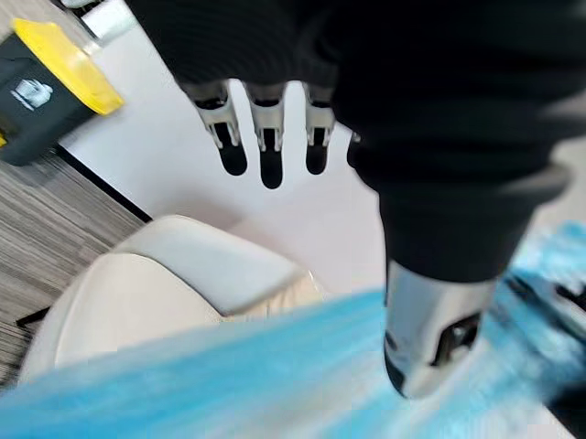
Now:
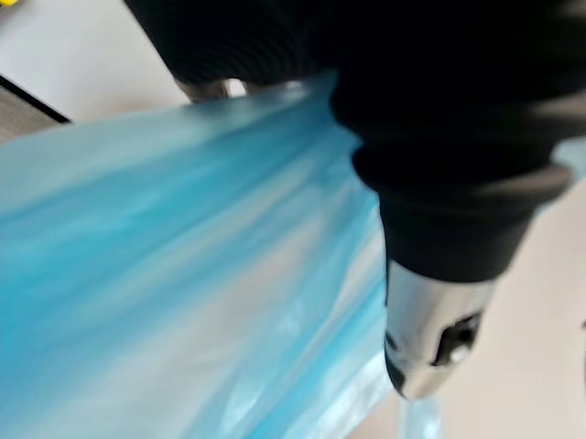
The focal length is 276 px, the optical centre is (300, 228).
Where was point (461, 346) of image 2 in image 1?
on the gripper
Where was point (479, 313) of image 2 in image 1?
on the gripper
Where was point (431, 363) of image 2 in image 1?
on the gripper
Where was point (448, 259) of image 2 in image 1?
on the gripper
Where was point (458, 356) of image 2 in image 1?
on the gripper
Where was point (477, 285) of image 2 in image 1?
on the gripper
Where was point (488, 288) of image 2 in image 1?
on the gripper
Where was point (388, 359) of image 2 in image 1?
on the gripper
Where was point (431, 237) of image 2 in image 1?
on the gripper
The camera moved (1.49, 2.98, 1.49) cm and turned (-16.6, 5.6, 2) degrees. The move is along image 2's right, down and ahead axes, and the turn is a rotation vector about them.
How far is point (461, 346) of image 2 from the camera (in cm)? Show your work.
In image 1: it moves with the camera, so can't triangulate
Estimated depth ≈ 11.0 cm
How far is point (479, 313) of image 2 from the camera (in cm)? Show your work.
In image 1: it moves with the camera, so can't triangulate
Estimated depth ≈ 10.0 cm
